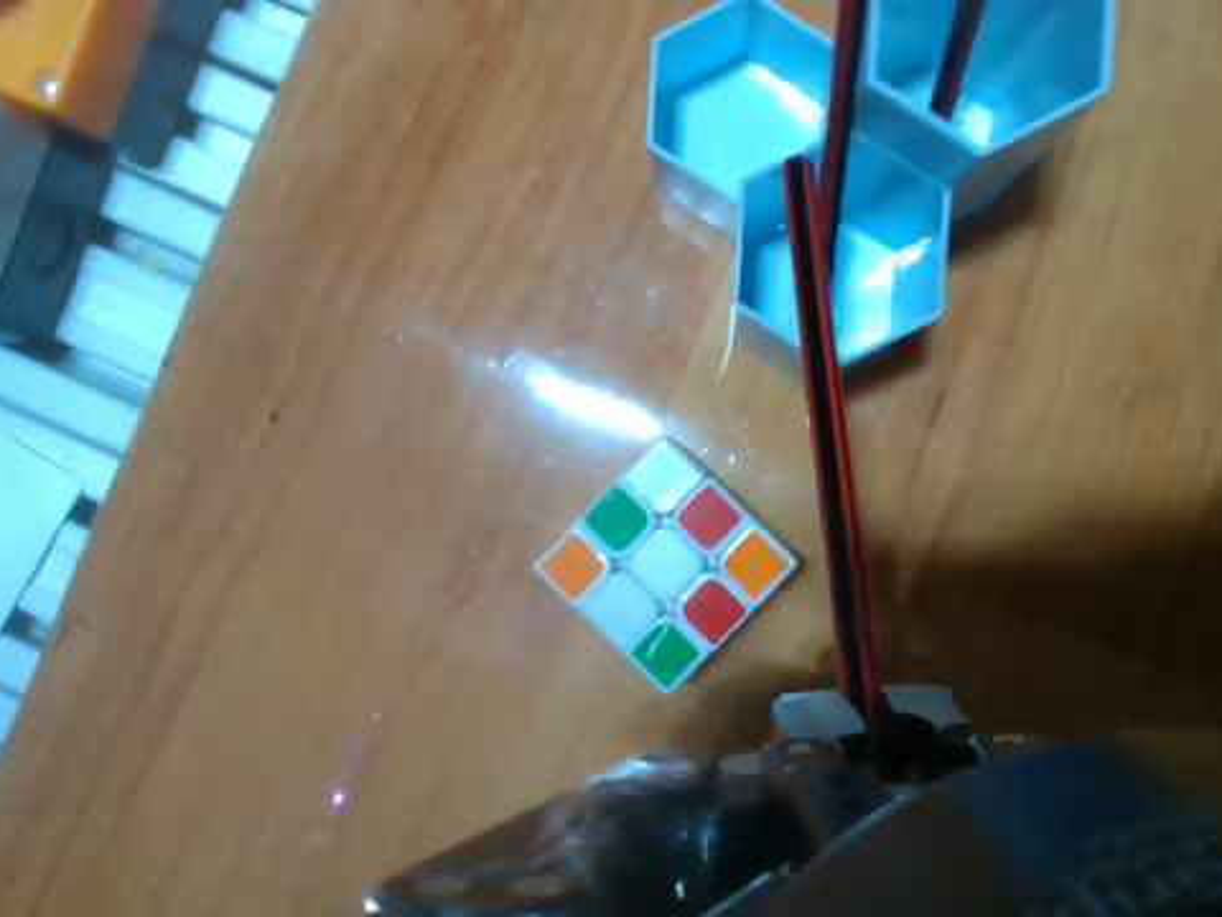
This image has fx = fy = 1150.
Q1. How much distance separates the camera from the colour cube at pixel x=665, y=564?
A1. 33.2 cm

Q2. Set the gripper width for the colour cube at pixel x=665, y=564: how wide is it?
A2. 5.4 cm

